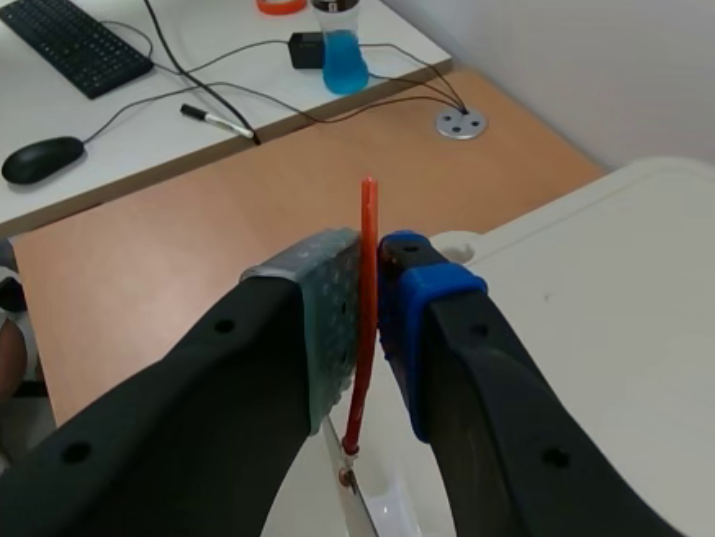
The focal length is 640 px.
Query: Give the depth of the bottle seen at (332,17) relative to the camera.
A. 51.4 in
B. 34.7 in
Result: B
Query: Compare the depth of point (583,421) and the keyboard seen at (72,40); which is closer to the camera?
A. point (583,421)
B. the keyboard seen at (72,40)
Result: A
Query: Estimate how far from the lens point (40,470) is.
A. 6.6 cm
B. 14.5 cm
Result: A
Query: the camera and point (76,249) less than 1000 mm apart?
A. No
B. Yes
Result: B
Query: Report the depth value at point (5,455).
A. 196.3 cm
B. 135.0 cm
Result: B
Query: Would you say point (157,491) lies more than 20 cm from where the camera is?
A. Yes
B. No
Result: B
